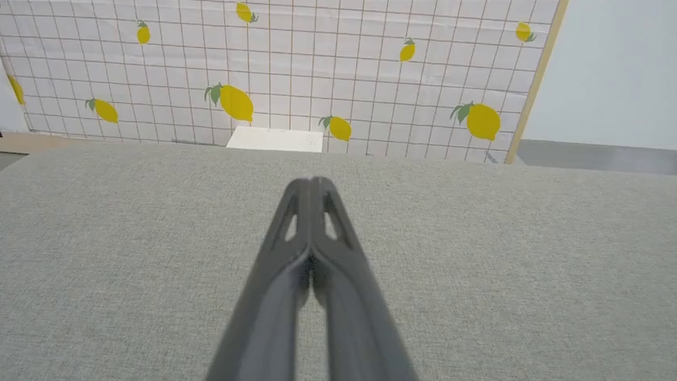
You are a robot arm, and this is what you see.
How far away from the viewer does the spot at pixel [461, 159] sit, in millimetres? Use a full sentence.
Looking through the camera, the spot at pixel [461, 159] is about 1000 mm away.

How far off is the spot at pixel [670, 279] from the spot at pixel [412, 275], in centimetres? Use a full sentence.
The distance separating the spot at pixel [412, 275] and the spot at pixel [670, 279] is roughly 20.1 cm.

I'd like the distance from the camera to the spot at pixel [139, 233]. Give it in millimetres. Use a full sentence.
The spot at pixel [139, 233] has a depth from the camera of 305 mm.

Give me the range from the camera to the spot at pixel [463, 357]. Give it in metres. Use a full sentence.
The spot at pixel [463, 357] lies at roughly 0.244 m from the camera.

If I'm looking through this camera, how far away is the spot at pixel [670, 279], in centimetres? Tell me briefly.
The depth of the spot at pixel [670, 279] is 31.8 cm.

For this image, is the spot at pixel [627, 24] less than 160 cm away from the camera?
Yes

